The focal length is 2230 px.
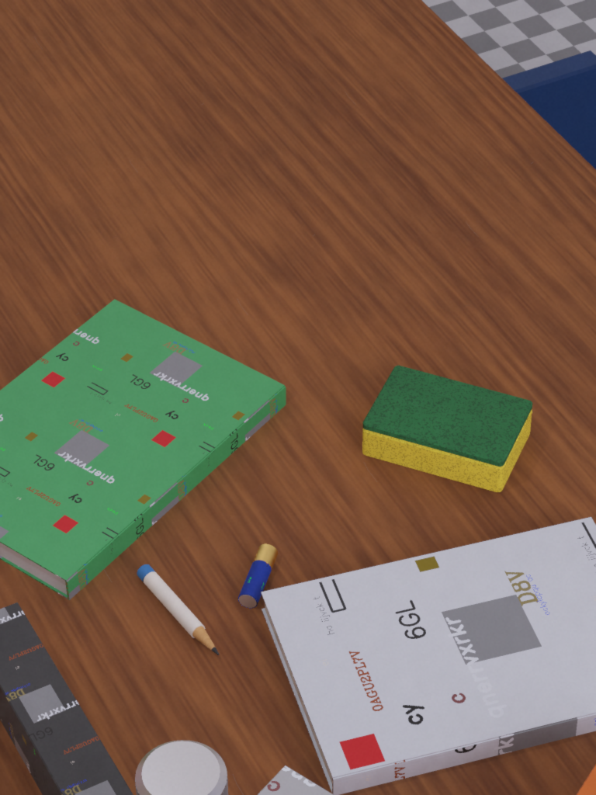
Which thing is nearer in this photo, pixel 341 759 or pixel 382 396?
pixel 341 759

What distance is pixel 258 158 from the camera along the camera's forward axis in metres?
1.931

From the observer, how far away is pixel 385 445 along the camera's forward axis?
64.61 inches

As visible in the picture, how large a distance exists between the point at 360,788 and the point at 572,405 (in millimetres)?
398

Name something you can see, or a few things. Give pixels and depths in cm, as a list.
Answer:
- battery (258, 576): 155.2 cm
- book (115, 440): 164.5 cm

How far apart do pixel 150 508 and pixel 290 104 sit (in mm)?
531

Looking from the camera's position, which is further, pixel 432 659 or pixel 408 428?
pixel 408 428

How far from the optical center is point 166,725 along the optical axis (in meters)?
1.473

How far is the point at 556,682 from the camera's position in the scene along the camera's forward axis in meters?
1.473

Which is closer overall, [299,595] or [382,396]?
[299,595]

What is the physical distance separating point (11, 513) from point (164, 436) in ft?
0.433

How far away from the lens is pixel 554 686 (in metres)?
1.471

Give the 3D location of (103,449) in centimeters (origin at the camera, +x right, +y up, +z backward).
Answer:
(-14.3, -3.9, -163.8)

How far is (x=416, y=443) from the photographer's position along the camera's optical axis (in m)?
1.627

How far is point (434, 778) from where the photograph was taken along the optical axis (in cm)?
143.9

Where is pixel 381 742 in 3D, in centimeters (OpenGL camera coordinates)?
(5.4, -22.3, -143.8)

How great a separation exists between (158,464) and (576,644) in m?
0.337

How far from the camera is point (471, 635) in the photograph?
4.936ft
